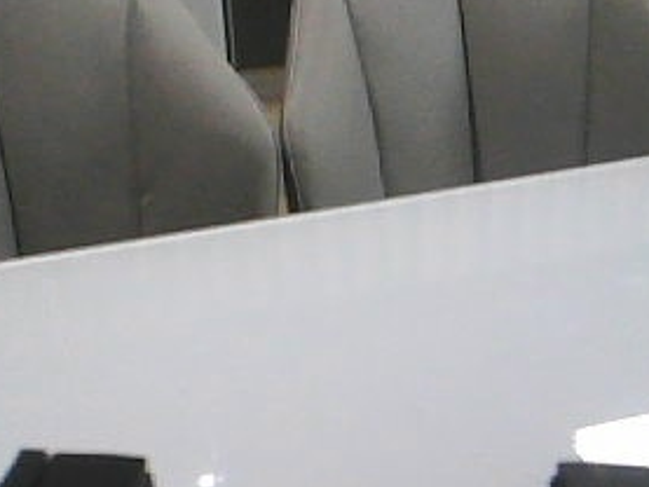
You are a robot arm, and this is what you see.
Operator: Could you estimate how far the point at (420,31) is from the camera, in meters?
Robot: About 1.237 meters from the camera.
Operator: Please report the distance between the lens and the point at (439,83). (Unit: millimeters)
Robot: About 1253 millimeters from the camera.
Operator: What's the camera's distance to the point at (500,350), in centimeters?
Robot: Its depth is about 73.3 centimeters.
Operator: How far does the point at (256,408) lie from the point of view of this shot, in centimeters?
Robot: I'd say 68.5 centimeters.
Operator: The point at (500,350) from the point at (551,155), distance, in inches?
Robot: Around 23.2 inches.
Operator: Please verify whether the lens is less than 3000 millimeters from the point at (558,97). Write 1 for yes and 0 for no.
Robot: 1
